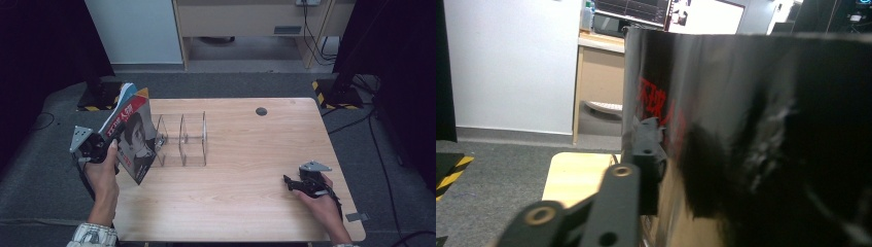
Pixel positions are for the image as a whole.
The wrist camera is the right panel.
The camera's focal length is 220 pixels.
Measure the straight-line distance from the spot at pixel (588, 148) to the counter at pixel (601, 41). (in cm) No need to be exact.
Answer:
Straight line: 72 cm.
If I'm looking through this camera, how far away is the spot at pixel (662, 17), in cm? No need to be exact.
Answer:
177 cm, roughly.
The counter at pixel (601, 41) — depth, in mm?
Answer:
Estimated at 1364 mm.
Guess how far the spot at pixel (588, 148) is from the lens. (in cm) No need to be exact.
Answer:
The spot at pixel (588, 148) sits about 159 cm away.
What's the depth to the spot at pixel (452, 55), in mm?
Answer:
Its depth is about 1219 mm.
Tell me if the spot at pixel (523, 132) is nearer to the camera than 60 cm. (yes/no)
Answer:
No.
